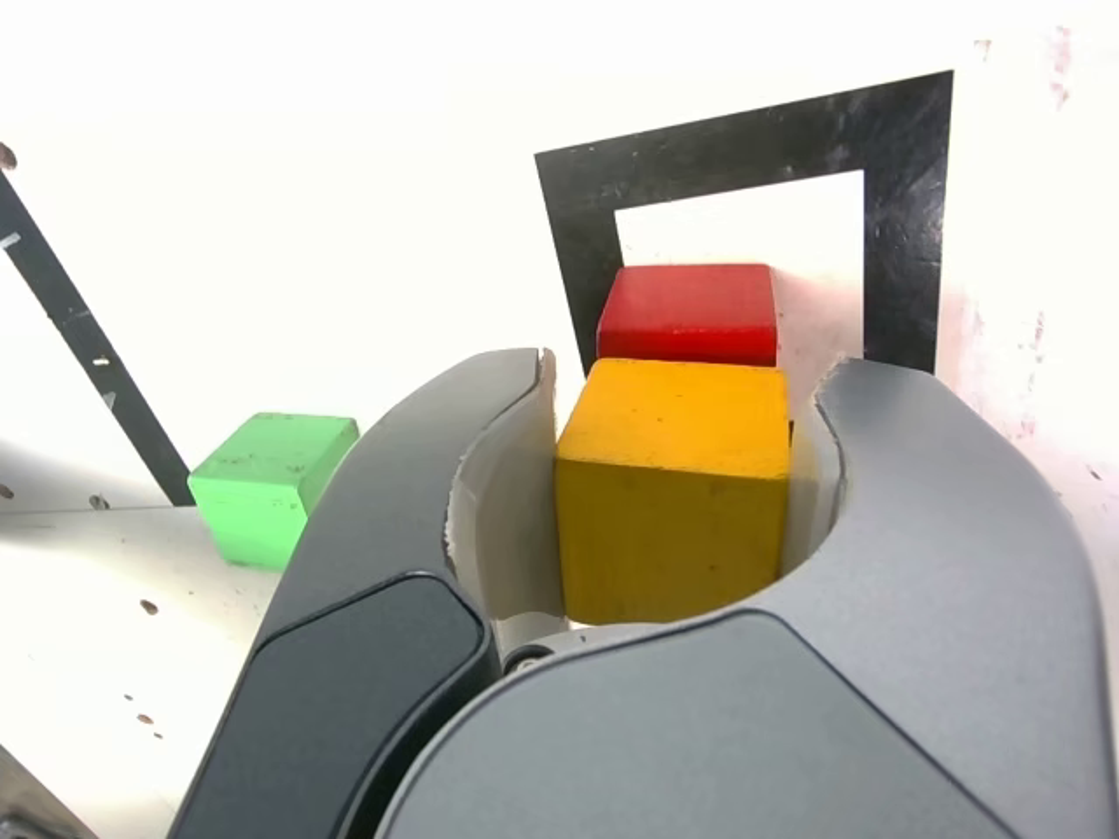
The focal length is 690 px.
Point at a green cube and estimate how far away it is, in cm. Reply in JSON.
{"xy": [257, 488], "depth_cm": 21.0}
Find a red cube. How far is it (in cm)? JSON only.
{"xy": [670, 313], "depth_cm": 15.8}
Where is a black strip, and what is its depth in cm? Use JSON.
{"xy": [883, 130], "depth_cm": 15.6}
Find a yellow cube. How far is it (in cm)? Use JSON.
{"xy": [674, 446], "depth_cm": 11.6}
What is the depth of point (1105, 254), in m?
0.161
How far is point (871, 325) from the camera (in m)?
0.182
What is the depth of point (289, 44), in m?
0.174
